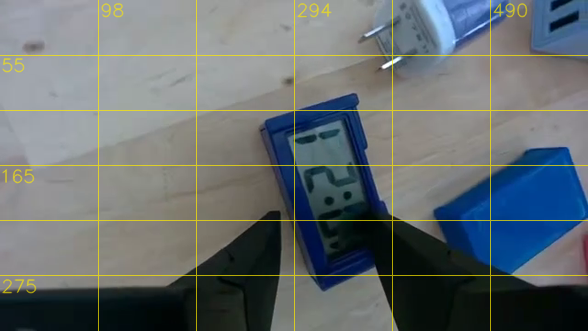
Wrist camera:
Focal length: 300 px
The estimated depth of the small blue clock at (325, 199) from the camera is 4in.
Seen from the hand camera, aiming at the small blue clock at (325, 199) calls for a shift up.
